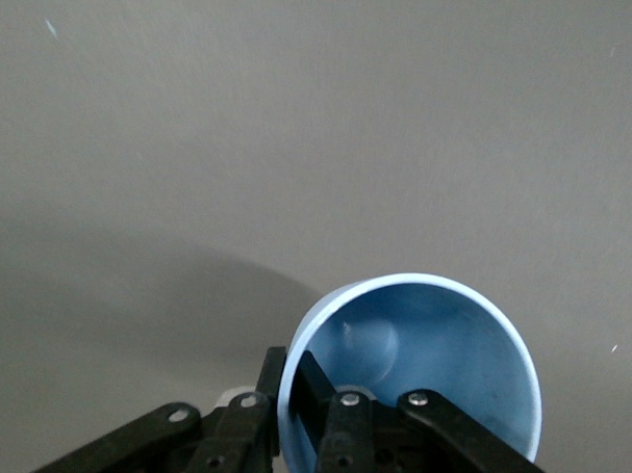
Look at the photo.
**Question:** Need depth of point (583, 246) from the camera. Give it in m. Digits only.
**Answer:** 0.277

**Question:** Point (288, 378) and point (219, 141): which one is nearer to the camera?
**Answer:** point (288, 378)

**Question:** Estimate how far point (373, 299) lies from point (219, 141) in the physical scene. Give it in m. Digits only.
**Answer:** 0.142

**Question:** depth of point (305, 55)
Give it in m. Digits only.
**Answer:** 0.259

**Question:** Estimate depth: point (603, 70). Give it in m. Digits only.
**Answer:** 0.269

